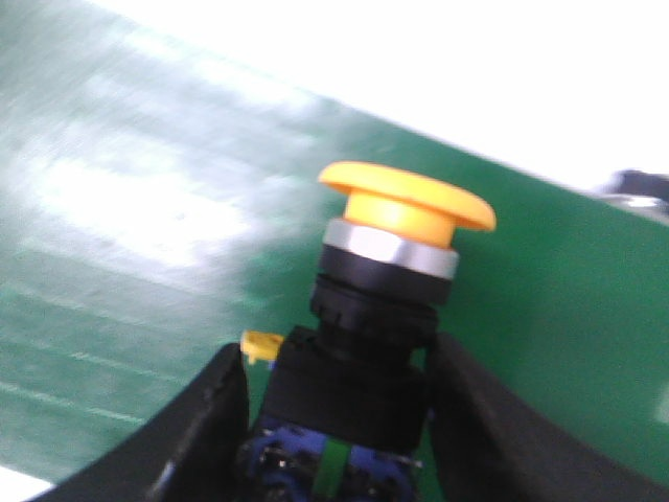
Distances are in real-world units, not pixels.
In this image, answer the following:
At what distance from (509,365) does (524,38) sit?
173 mm

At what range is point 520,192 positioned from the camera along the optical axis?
0.19m

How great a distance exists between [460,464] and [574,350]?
0.461 feet

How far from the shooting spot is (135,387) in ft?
0.57

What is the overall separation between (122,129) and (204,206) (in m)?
0.04

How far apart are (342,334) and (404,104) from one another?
18.3 centimetres

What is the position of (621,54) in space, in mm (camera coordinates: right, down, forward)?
(152, -97, 273)

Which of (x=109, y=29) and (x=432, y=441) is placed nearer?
(x=432, y=441)

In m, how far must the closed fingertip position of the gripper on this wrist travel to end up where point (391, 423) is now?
0.04

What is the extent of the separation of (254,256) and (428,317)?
0.288 feet

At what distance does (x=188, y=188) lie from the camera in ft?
0.57

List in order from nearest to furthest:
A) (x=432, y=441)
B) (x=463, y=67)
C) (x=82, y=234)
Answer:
1. (x=432, y=441)
2. (x=82, y=234)
3. (x=463, y=67)

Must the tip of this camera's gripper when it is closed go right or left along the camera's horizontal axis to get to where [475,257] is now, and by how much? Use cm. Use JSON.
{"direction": "right", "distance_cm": 4.9}

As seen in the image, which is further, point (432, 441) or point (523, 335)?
point (523, 335)

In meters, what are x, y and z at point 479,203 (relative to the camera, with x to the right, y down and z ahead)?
(0.030, -0.007, 0.105)

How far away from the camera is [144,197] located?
0.17 m

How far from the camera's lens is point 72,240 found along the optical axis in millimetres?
172

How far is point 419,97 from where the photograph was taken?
25.9 cm

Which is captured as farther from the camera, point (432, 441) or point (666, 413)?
point (666, 413)

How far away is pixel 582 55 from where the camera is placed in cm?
27.0

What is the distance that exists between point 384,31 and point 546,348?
0.550ft

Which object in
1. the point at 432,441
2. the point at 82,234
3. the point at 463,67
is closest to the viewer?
the point at 432,441

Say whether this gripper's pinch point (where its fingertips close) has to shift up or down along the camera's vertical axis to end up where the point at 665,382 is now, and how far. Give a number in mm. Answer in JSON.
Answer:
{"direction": "down", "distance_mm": 21}

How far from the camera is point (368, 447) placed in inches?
3.70

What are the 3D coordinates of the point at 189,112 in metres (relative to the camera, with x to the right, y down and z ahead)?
(-0.048, -0.043, 0.176)

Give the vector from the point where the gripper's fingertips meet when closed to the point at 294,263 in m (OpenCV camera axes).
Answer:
(-0.016, -0.024, 0.062)

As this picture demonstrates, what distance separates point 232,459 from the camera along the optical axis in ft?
0.23
